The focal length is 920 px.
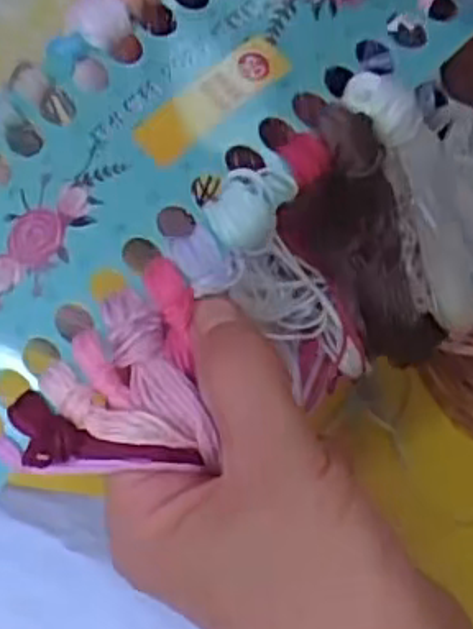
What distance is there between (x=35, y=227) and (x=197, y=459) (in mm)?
79

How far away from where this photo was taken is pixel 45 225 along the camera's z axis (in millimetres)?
260

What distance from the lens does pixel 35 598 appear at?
0.937 feet

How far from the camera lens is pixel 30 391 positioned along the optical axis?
25.3 centimetres

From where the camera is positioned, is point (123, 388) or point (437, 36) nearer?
point (123, 388)

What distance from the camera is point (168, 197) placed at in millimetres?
259

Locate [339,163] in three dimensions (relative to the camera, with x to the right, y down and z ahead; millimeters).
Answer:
(29, -42, 262)

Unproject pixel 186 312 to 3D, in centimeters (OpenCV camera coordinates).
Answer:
(-1.3, 0.0, 24.9)

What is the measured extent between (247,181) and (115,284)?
0.149 feet

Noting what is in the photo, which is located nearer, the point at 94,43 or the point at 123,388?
the point at 123,388

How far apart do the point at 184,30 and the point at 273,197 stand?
6.0 cm

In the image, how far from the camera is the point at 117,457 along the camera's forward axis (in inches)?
9.53

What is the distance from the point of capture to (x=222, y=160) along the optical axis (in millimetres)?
259

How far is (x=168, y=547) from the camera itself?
0.230 metres

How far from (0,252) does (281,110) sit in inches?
3.49

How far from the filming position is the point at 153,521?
0.772ft

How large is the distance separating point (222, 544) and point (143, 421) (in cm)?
3.9

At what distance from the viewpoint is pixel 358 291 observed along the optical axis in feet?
0.957

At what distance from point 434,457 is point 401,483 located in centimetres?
1.9

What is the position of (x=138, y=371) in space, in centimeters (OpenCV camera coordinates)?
(-2.6, 1.6, 24.5)
